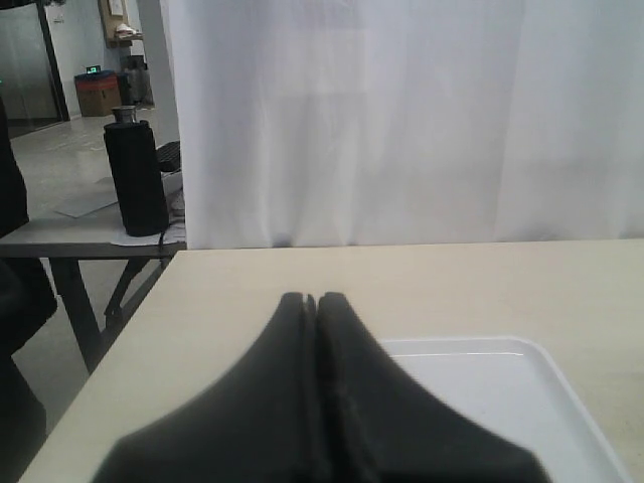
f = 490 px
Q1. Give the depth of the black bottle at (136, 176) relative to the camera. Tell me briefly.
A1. The depth of the black bottle at (136, 176) is 34.0 in.

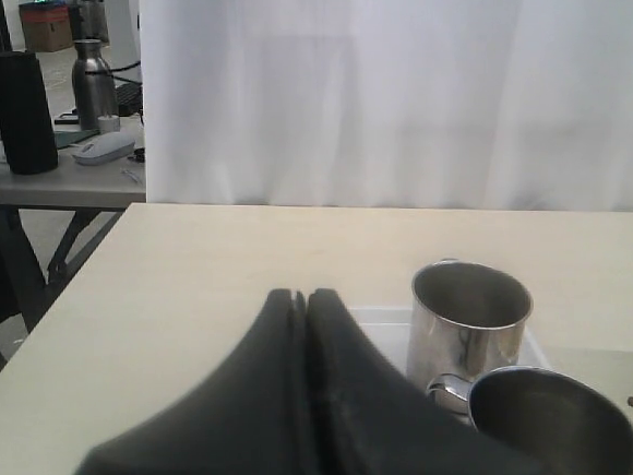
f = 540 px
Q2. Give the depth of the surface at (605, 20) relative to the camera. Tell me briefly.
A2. The depth of the surface at (605, 20) is 23.4 in.

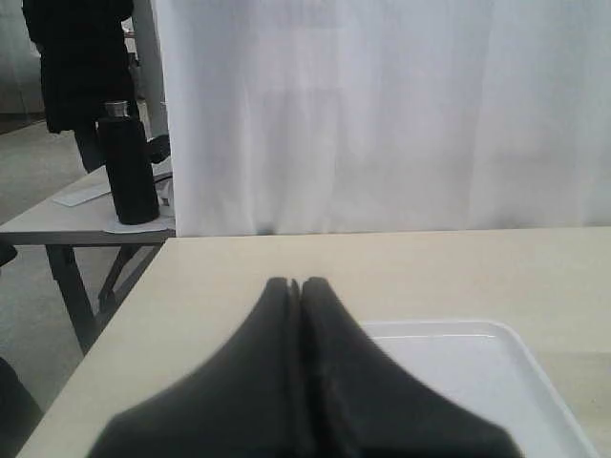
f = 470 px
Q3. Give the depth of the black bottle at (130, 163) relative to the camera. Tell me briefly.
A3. The depth of the black bottle at (130, 163) is 33.8 in.

